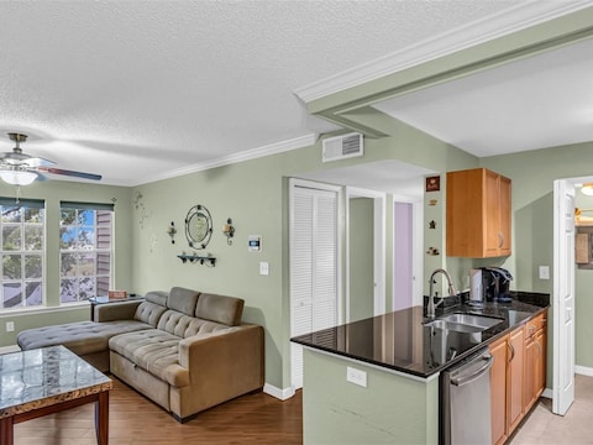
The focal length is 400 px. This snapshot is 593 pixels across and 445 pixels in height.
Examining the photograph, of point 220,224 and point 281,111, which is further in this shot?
point 220,224

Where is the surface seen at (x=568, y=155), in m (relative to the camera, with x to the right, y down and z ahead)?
(2.50, -0.62, 3.72)

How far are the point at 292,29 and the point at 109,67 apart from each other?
3.41 feet

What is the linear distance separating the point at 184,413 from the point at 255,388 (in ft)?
2.66

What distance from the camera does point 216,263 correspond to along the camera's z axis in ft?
15.0

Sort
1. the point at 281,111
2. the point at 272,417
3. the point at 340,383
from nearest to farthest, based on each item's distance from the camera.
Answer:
the point at 340,383
the point at 281,111
the point at 272,417

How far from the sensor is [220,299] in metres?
4.14

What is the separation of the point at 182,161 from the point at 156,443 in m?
2.89

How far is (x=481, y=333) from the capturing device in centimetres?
265

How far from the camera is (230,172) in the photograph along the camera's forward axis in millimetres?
4420

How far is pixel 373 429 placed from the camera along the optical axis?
85.6 inches

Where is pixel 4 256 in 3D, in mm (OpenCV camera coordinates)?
(-3907, 454, 5222)

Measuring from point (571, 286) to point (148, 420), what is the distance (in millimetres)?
3887

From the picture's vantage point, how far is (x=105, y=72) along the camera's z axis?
2140 millimetres

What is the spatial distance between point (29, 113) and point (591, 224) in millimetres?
5477

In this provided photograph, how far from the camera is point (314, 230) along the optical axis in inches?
163

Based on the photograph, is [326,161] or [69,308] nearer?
[326,161]

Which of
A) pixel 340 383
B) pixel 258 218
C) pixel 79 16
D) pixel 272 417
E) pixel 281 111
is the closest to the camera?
pixel 79 16

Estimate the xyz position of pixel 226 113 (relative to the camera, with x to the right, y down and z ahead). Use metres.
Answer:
(-0.51, -0.79, 2.87)

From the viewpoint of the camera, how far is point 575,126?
3.15 m

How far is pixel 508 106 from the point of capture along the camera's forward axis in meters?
2.70

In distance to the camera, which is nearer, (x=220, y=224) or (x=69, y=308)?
(x=220, y=224)

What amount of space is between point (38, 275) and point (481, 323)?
5563 millimetres
